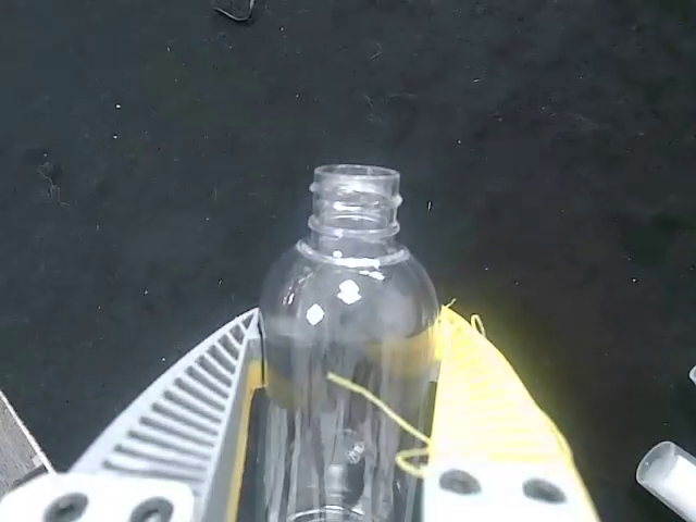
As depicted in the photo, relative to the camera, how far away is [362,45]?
0.670 ft

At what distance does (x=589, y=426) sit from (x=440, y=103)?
5.56 inches

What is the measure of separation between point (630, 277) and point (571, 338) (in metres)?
0.033

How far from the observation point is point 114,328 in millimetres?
225

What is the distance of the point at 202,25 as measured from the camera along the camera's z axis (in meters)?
0.209

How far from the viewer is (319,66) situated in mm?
206

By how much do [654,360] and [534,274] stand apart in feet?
0.177

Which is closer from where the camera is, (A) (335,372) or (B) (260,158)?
(A) (335,372)

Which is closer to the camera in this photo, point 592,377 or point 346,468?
point 346,468

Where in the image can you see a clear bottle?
[348,327]

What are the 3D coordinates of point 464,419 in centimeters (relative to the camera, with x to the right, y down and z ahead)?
(2.2, 3.0, 9.3)

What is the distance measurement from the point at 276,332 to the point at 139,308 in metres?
0.136

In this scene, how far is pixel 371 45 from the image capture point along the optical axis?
204mm

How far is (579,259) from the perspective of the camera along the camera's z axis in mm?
197

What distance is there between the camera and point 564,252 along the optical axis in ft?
0.650

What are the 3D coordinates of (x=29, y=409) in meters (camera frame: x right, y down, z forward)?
(-0.151, 0.071, 0.233)

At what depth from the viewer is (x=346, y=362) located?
107mm

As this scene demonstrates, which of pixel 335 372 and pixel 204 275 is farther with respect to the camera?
pixel 204 275
